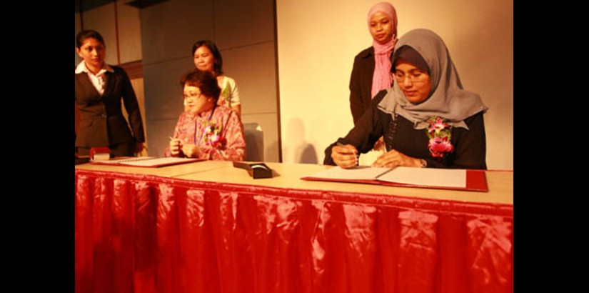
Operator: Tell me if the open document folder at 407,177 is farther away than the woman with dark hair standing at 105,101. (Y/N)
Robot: N.
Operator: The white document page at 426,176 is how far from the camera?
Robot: About 913 mm.
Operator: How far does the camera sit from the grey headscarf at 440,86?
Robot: About 1374 mm.
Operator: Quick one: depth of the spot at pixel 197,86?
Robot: About 1742 mm.
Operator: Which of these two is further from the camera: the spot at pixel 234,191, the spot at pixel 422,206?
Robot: The spot at pixel 234,191.
